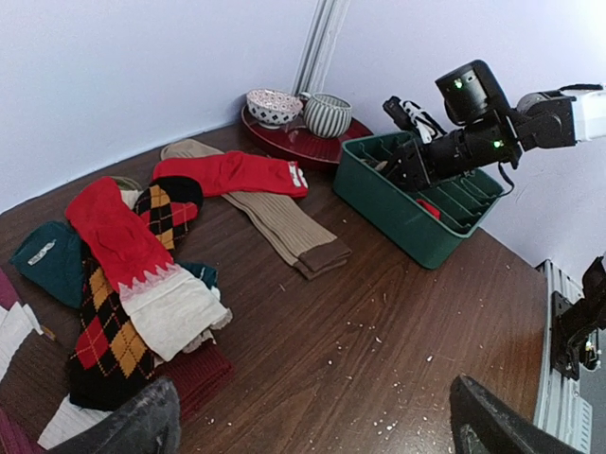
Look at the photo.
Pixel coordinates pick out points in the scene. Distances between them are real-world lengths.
distance between the spot at pixel (61,392) and the spot at pixel (365,327)	31.4 cm
camera distance the spot at pixel (447,173) minus the spot at pixel (110,304)	13.4 cm
depth reading for the spot at pixel (259,175)	46.4 cm
the spot at pixel (222,315) z distance from camera	27.5 cm
sensor-to-spot at pixel (365,327) distance	34.7 cm
proximity winner the spot at pixel (61,392) vs the spot at pixel (519,27)	the spot at pixel (61,392)
